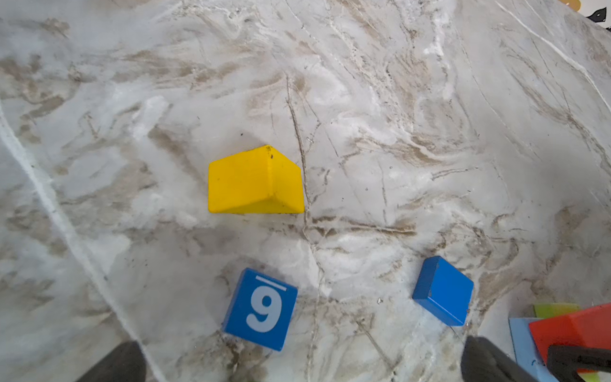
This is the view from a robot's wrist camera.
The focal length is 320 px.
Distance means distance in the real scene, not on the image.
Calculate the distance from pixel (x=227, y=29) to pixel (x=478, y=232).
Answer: 9.3 inches
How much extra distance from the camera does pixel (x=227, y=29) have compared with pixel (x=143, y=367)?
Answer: 5.1 inches
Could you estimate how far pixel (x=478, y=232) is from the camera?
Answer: 9.9 inches
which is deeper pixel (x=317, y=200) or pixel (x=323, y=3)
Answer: Pixel (x=323, y=3)
